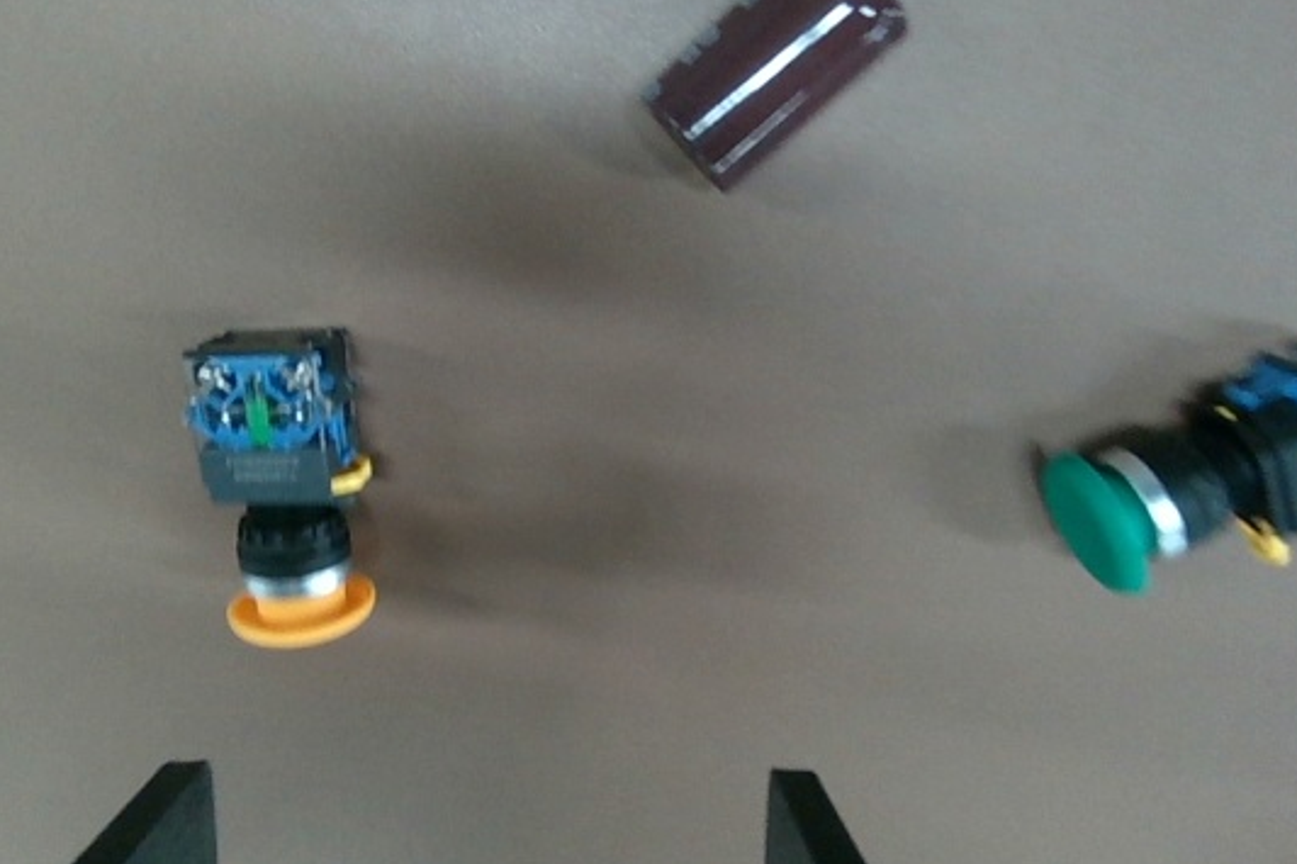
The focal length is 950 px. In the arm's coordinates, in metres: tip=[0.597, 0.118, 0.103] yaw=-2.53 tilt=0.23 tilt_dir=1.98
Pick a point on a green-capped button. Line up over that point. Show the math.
Green-capped button: at (1188, 487)
Spot straight below the gripper: (536, 530)
Error right in the image ≈ 0.159 m
Error up in the image ≈ 0.025 m
Image right, in the arm's axes = (cos(yaw), sin(yaw)) = (cos(-2.53), sin(-2.53)) = (-0.819, -0.574)
Image up, in the arm's axes = (-sin(yaw), cos(yaw)) = (0.574, -0.819)
Move = error right · image right + error up · image up = 0.159 · (-0.819, -0.574) + 0.025 · (0.574, -0.819) = (-0.116, -0.112) m
Target = tip + move = (0.597, 0.118) + (-0.116, -0.112) = (0.481, 0.006) m
Length of the move = √((-0.116)² + (-0.112)²) = 0.161 m
Already lined up (within 0.02 m)? 0.161 ≥ 0.02, so no
